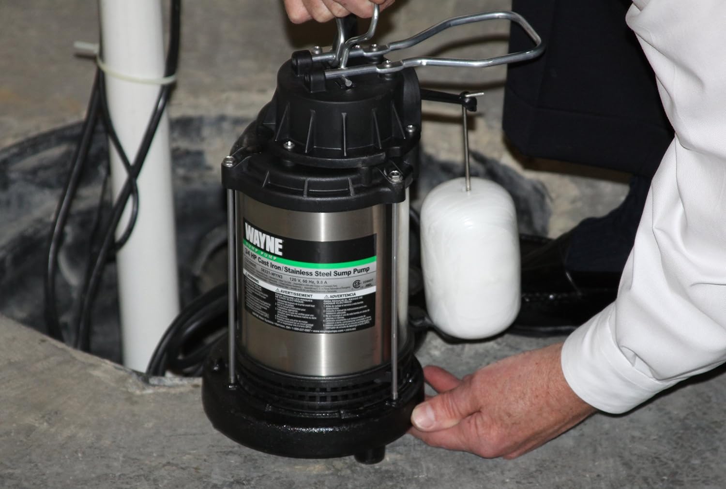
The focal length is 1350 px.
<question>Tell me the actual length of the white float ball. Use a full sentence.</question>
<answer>The overall length of the white float ball works out to 0.119 m.</answer>
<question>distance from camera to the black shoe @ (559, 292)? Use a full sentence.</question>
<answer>The picture puts the black shoe @ (559, 292) at a depth of 1.150 m.</answer>
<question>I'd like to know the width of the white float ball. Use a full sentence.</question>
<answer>Measured across, the white float ball comes to 0.071 m.</answer>
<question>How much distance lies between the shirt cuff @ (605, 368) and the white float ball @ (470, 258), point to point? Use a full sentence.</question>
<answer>distance from the shirt cuff @ (605, 368) to the white float ball @ (470, 258) is roughly 0.131 m</answer>
